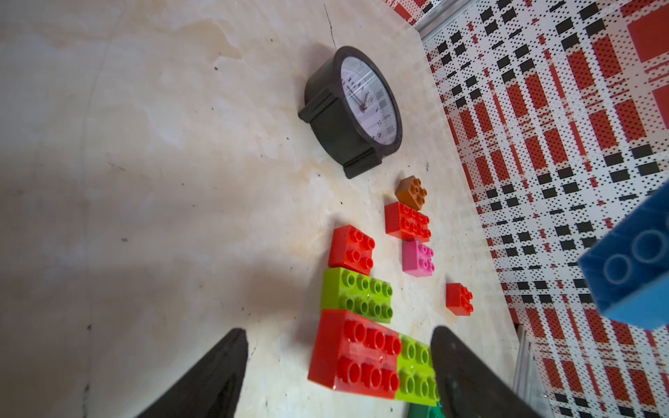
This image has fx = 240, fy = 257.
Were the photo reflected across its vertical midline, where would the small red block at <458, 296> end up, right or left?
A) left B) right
A
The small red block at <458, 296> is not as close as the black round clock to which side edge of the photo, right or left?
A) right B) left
B
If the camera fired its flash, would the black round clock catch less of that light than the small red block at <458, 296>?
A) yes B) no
B
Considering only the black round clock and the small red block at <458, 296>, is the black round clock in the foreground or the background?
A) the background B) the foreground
B
